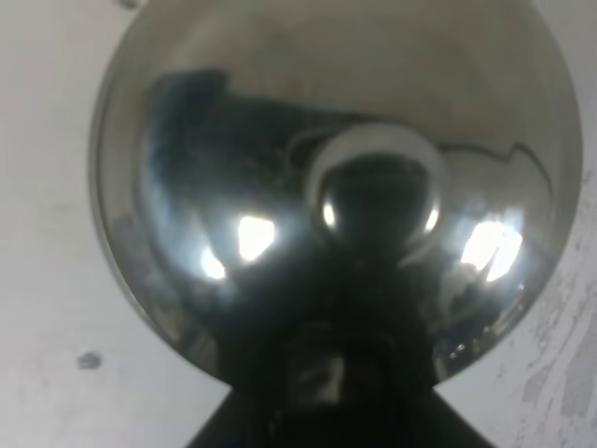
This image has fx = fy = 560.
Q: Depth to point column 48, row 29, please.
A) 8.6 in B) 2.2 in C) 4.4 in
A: A
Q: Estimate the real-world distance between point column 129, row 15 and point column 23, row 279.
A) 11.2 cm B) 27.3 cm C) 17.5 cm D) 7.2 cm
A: A
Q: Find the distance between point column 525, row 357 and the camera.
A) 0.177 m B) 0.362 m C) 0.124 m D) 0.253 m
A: D
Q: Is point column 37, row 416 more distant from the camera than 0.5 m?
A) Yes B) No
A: B
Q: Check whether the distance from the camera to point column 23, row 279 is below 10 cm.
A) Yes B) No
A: B
